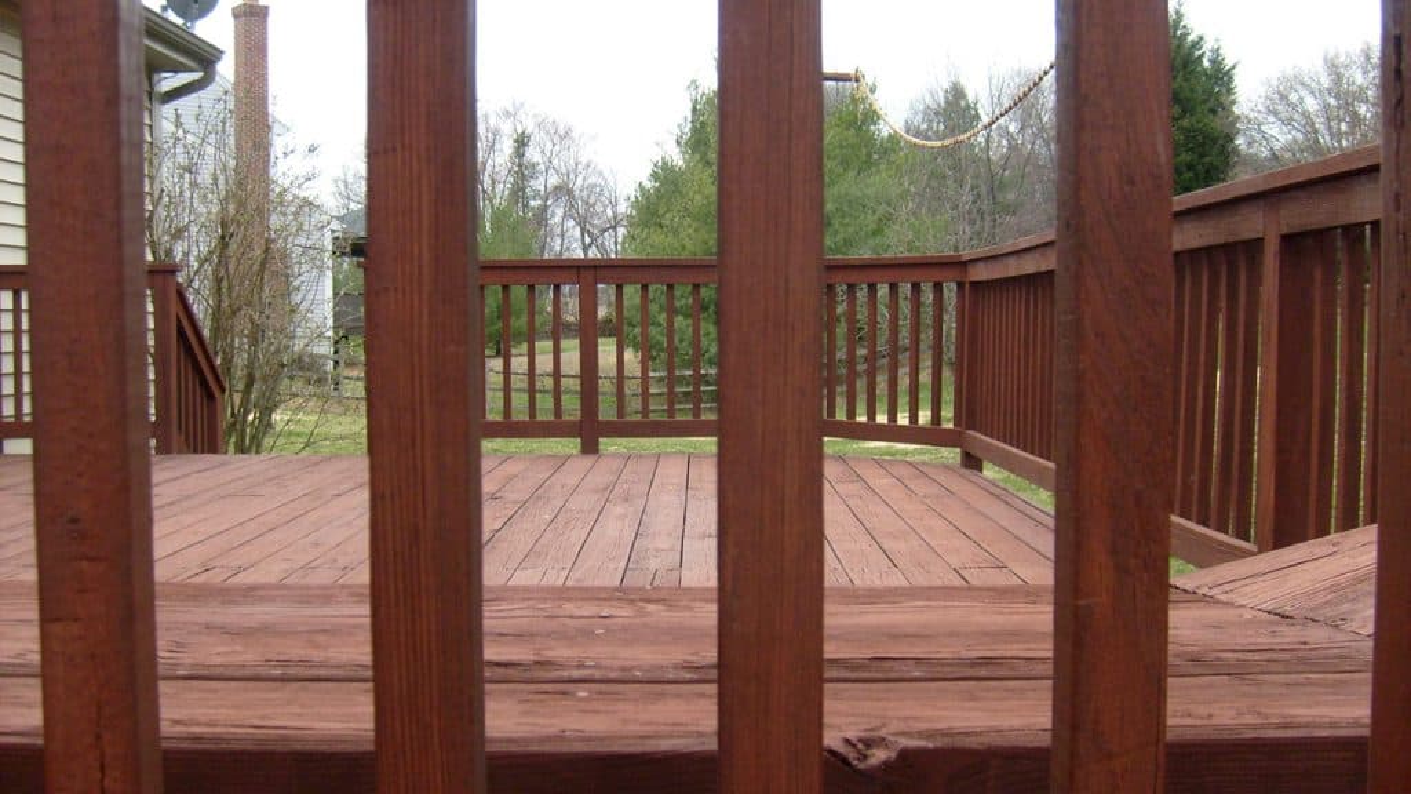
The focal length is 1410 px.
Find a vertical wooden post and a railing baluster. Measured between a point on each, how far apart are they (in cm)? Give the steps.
Vertical wooden post: pixel (1286, 389), depth ≈ 328.3 cm
Railing baluster: pixel (1326, 381), depth ≈ 318.5 cm
Gap across the image ≈ 5.2 cm
Depth gap = 328.3 − 318.5 = 9.8 cm
Straight-line distance = √(gap across the image² + depth gap²) = √(5.2² + 9.8²) = 11.1 cm
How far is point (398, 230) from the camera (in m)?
1.804
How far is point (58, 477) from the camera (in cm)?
180.7
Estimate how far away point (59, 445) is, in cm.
180.5
